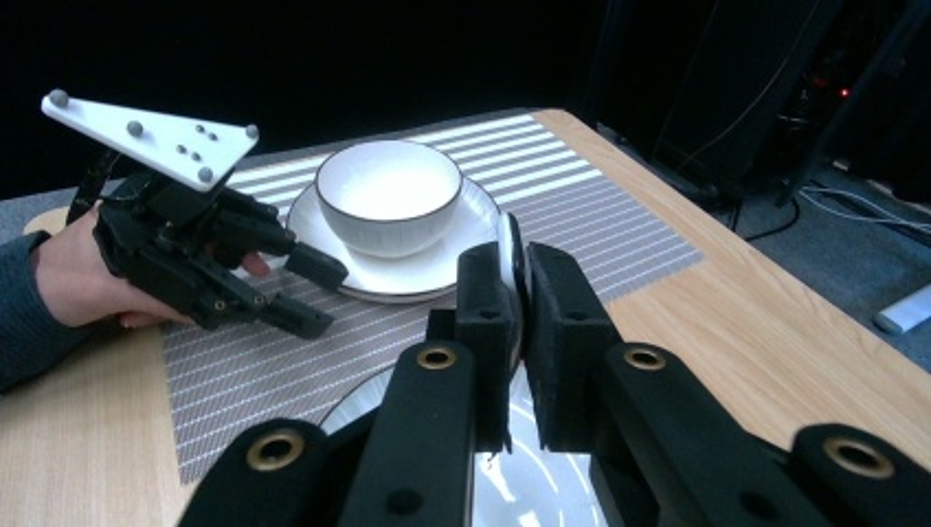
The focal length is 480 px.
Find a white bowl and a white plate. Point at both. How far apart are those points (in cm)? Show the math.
White bowl: pixel (389, 181), depth ≈ 42.2 cm
White plate: pixel (391, 273), depth ≈ 39.1 cm
Difference across the image ≈ 8.1 cm
Depth difference = 42.2 - 39.1 = 3.1 cm
Total distance = sqrt(difference across the image^2 + depth difference^2) = sqrt(8.1^2 + 3.1^2) = 8.7 cm
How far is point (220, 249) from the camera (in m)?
0.318
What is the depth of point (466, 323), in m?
0.076
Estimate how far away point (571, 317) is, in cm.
7.7
